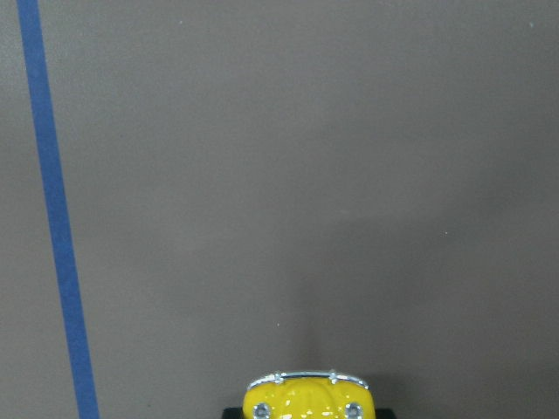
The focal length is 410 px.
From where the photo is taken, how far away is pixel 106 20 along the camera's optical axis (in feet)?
0.65

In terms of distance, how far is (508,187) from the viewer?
19.3 cm

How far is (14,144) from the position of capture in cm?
20.0

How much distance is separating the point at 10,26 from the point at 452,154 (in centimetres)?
22.5

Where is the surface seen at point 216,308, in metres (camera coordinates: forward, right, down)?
(0.199, -0.031, 0.048)

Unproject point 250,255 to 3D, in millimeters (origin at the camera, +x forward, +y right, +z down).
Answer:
(198, -14, 22)

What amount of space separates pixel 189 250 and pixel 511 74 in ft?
0.58

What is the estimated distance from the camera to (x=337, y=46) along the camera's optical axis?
194mm

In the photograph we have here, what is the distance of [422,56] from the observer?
0.19m

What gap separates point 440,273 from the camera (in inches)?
7.68

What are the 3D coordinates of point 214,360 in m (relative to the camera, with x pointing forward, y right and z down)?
(0.200, -0.032, 0.074)

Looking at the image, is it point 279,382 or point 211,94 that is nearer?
point 279,382

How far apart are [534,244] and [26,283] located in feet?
0.82

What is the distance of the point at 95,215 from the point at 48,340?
0.07m

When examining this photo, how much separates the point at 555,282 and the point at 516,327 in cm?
2.8

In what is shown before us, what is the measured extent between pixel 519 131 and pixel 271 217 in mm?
125

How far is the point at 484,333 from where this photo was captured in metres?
0.20

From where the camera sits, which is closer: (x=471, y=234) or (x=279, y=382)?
(x=279, y=382)

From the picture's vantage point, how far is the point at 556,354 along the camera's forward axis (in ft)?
0.64

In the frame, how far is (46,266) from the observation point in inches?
7.92
